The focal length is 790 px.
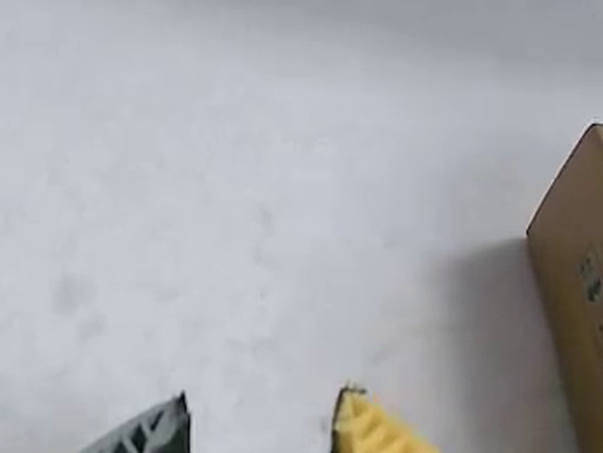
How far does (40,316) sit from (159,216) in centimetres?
4.6

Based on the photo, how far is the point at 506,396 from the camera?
0.226 m

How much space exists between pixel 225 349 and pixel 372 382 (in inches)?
1.62

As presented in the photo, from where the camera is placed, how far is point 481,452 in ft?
0.700

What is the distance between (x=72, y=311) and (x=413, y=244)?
10.8 cm

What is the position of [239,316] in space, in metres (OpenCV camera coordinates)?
(-0.017, 0.025, 0.219)

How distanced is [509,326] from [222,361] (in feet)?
0.295

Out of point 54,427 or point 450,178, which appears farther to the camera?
point 450,178

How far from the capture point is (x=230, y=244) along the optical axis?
232 mm

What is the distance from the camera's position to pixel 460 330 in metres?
0.236

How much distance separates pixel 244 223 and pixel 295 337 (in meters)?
0.040

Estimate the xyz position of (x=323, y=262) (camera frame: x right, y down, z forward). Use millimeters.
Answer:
(7, 11, 238)

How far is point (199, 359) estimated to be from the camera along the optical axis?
0.678 feet

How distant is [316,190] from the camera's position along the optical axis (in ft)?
0.832

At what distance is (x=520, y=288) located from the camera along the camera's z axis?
252 millimetres

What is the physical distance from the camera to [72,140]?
23.4 centimetres

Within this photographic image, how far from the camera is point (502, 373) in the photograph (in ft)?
0.757

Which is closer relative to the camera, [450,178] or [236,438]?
[236,438]

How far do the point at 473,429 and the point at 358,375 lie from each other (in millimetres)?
34

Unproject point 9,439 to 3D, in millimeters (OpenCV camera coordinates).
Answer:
(-69, 50, 180)
